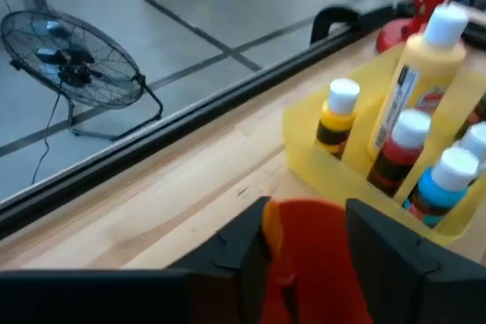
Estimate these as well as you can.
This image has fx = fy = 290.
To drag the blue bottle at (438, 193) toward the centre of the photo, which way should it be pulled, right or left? left
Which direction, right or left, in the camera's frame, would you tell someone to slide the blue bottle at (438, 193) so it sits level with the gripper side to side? left
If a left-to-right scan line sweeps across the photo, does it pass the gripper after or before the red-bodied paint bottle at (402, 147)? before
